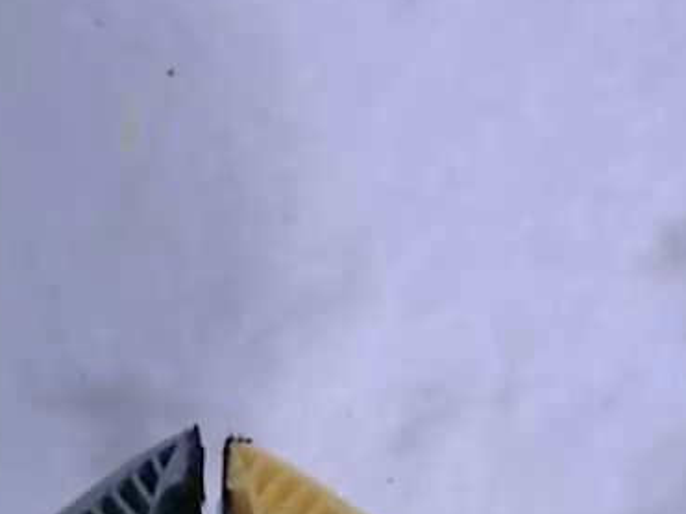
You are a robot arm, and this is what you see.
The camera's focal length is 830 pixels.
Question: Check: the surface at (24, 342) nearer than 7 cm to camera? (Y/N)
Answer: N

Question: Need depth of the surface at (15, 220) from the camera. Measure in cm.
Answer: 12.6 cm

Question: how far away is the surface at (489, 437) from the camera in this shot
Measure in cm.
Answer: 14.2 cm

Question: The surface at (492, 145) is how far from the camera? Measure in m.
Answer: 0.142 m

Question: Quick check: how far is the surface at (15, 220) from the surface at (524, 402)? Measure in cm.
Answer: 8.8 cm

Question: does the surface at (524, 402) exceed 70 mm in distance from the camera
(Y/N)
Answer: Y

